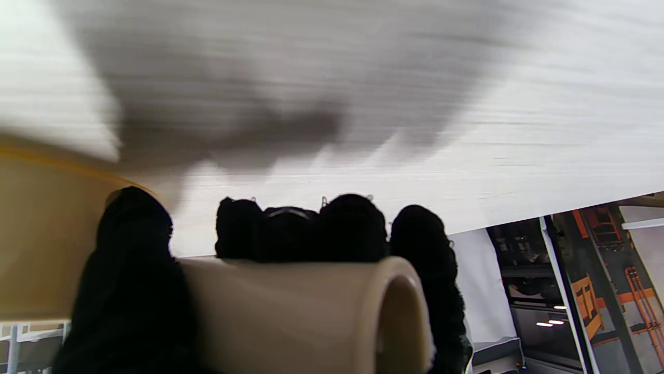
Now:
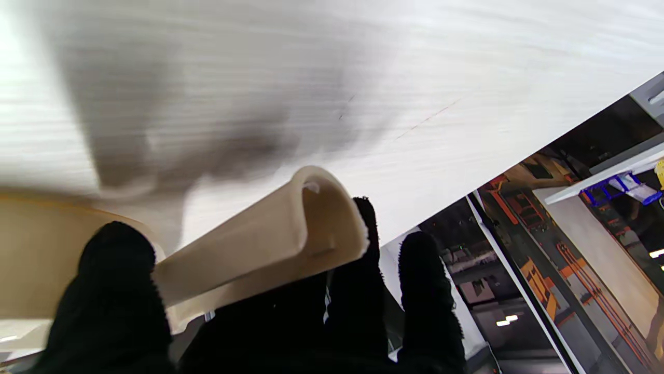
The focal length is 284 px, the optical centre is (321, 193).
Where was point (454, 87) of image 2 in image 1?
[527, 188]
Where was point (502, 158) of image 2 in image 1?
[565, 206]
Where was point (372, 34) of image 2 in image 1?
[481, 179]
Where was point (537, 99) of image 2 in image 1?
[597, 189]
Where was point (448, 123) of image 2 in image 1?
[520, 196]
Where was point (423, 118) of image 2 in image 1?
[501, 195]
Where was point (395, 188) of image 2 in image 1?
[468, 215]
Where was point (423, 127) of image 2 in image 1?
[500, 198]
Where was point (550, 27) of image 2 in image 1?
[604, 172]
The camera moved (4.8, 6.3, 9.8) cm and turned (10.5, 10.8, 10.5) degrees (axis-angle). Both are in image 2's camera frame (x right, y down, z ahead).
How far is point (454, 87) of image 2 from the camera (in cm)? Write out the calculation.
In image 1: (527, 188)
Lens distortion: small
With the camera's turn undone = (527, 188) rotated by (-10.5, -10.8, -10.5) degrees = (456, 209)
Parallax in y = 209 − 87 = 122 px
Pixels from centre = 209 − 193 = 16 px
Depth = (focal length × move down − pixels from centre × move ahead) ÷ parallax = (284 × 6.3 − 16 × 9.8) ÷ 122 = (1789.2 − 156.8) ÷ 122 = 1632.4 ÷ 122 = 13.4 cm
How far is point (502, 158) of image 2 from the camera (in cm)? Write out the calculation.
In image 1: (565, 206)
Lens distortion: small
With the camera's turn undone = (565, 206) rotated by (-10.5, -10.8, -10.5) degrees = (489, 218)
Parallax in y = 218 − 158 = 60 px
Pixels from centre = 218 − 193 = 25 px
Depth = (focal length × move down − pixels from centre × move ahead) ÷ parallax = (284 × 6.3 − 25 × 9.8) ÷ 60 = (1789.2 − 245) ÷ 60 = 1544.2 ÷ 60 = 25.7 cm
